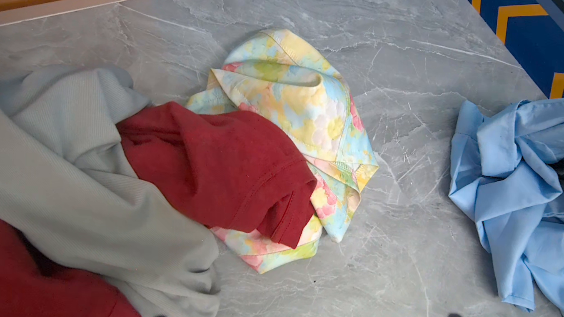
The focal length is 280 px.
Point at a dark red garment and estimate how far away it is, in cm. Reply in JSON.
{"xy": [225, 164], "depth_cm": 21.2}
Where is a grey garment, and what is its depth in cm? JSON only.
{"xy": [28, 143], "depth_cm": 16.5}
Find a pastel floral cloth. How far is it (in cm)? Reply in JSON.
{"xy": [278, 79], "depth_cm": 28.2}
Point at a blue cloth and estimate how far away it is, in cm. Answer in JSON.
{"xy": [505, 190], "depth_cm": 33.5}
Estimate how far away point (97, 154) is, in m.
0.199
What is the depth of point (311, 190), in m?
0.272
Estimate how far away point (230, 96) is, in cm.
28.8
